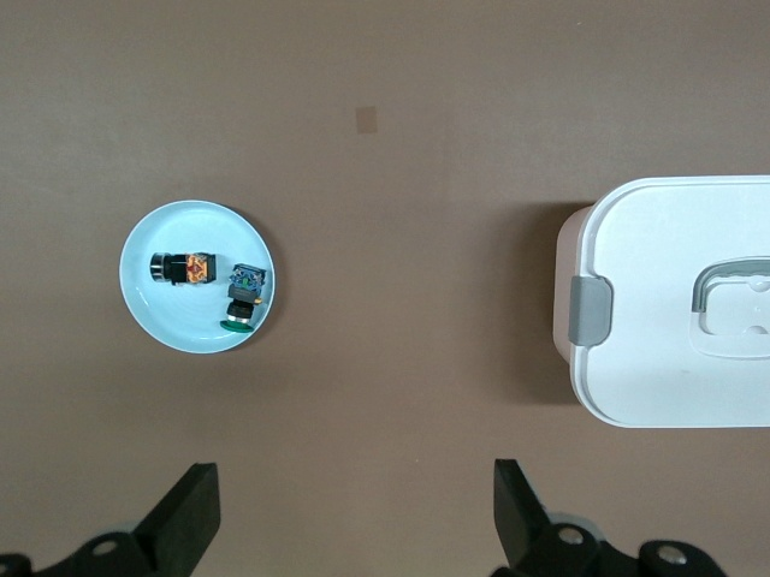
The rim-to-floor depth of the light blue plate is 16 mm.
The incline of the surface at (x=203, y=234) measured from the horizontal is 2°.
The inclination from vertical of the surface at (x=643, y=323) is 89°.
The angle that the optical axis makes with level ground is 81°.
